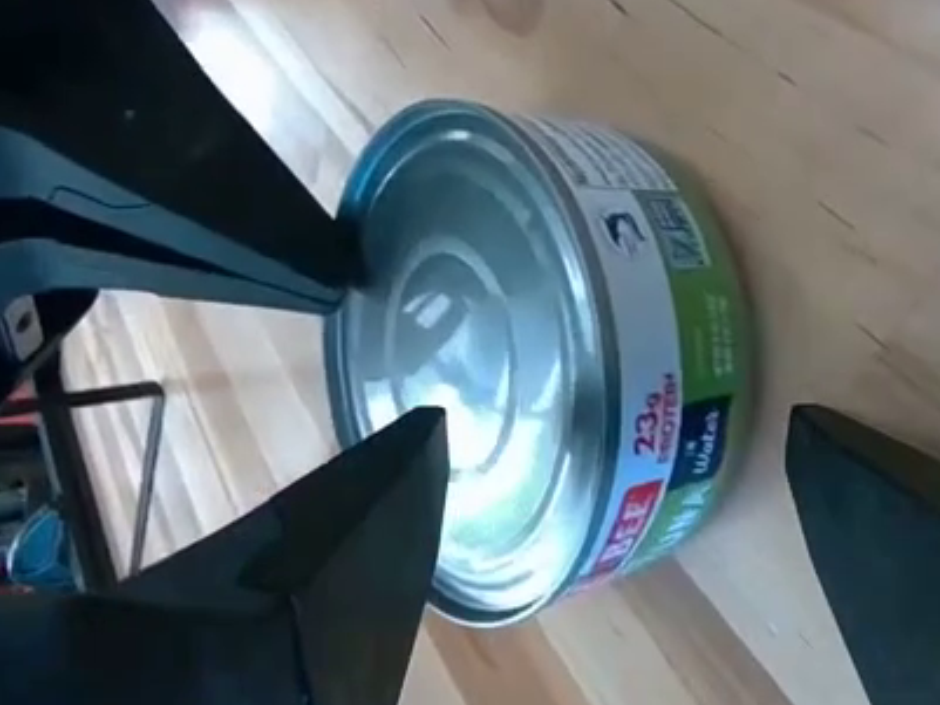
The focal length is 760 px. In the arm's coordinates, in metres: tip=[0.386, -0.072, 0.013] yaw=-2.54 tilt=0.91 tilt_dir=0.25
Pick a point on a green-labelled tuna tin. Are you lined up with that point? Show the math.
Green-labelled tuna tin: at (540, 317)
Going straight down, the gripper lands at: (629, 443)
Gap right in the picture: about -0.007 m
Gap up in the picture: about 0.018 m
Picture right, in the arm's axes = (cos(yaw), sin(yaw)) = (cos(-2.54), sin(-2.54)) = (-0.824, -0.566)
Picture up, in the arm's axes = (-sin(yaw), cos(yaw)) = (0.566, -0.824)
Move = gap right * picture right + gap up * picture up = -0.007 * (-0.824, -0.566) + 0.018 * (0.566, -0.824) = (0.016, -0.011) m
Goal = tip + move = (0.386, -0.072) + (0.016, -0.011) = (0.402, -0.083) m
Distance to move = sqrt(0.016^2 + (-0.011)^2) = 0.019 m
Lined up (within 0.02 m)? 0.019 < 0.02, so yes
